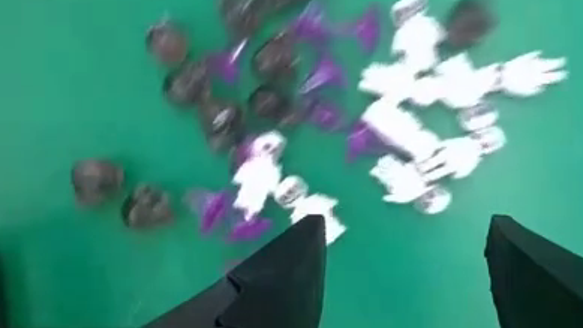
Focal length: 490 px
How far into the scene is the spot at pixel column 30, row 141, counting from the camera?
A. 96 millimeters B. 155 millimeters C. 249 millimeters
C

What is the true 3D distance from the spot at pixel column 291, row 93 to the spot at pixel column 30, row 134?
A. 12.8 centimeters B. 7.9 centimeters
A

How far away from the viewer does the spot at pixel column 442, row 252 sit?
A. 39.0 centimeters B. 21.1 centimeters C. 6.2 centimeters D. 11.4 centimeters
B

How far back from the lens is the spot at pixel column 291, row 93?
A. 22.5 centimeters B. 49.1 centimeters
A

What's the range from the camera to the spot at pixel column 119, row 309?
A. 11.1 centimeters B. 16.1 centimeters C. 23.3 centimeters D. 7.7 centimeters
C

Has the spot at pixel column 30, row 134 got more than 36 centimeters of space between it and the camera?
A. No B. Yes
A

